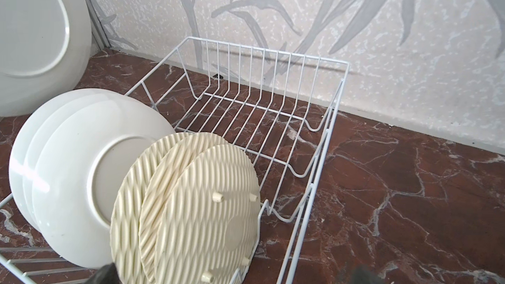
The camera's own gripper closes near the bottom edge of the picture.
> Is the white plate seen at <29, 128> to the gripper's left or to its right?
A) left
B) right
A) left
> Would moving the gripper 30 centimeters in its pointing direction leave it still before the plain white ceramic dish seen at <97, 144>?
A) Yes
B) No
B) No
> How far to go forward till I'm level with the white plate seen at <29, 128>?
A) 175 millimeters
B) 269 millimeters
A) 175 millimeters
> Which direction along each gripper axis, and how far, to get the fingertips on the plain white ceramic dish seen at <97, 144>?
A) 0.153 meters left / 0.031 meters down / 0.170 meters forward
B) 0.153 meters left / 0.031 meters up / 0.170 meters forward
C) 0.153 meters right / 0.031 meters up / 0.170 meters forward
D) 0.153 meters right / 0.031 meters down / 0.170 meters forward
A) 0.153 meters left / 0.031 meters down / 0.170 meters forward
